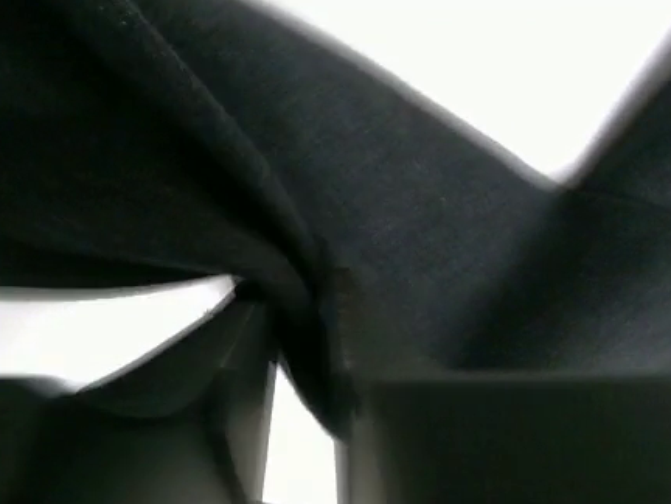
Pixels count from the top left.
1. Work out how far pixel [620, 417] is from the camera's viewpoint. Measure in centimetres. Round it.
About 3 cm.
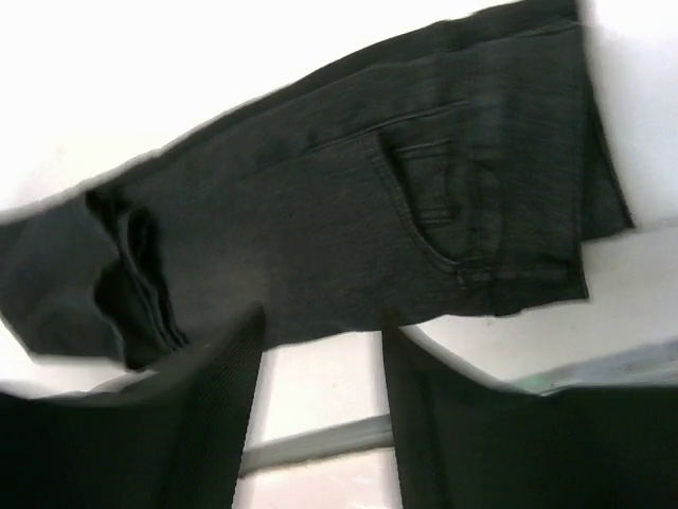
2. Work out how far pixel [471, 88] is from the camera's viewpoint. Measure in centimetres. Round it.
About 21 cm.
